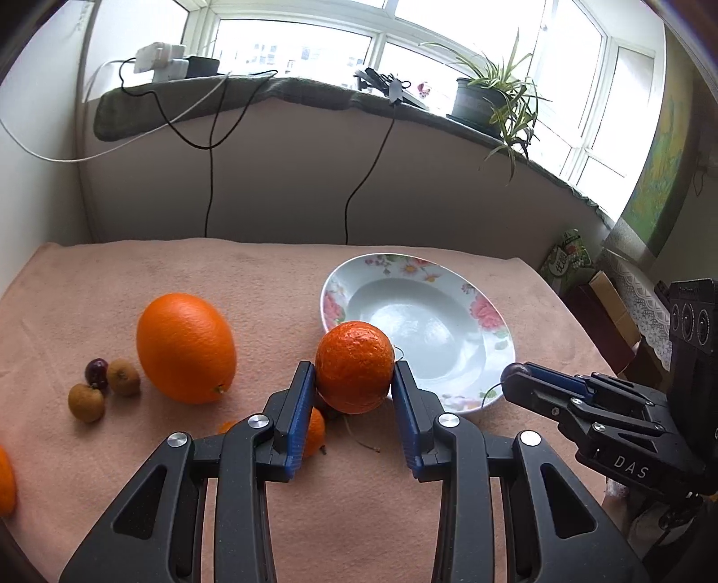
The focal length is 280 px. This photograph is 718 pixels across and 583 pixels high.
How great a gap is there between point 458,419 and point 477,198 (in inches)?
21.57

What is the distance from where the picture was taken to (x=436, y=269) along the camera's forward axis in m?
0.287

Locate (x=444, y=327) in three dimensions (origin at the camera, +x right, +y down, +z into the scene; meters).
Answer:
(0.089, 0.029, 0.260)

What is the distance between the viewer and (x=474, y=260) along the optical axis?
398mm

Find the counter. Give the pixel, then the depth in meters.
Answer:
(134, 268), 0.220 meters

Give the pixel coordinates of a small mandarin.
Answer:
(313, 430)

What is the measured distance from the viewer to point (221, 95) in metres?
0.274

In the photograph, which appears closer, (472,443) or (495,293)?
(472,443)

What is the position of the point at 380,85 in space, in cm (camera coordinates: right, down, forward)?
(5.3, -41.2, 41.6)

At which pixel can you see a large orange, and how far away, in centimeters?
(186, 347), 12.8 centimeters

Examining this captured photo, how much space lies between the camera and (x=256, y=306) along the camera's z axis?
23.2 centimetres

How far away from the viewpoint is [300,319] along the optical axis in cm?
23.2

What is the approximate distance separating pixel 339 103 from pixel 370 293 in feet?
0.962

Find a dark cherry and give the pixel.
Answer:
[95,371]

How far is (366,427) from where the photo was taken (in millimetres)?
172

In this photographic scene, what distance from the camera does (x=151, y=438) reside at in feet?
0.403

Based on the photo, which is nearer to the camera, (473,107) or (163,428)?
(163,428)

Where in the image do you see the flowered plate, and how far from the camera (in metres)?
[486, 314], 0.256 metres

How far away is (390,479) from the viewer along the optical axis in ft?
0.476

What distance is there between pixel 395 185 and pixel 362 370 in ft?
1.346

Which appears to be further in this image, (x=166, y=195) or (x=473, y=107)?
(x=473, y=107)

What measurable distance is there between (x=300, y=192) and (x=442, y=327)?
29.8 cm
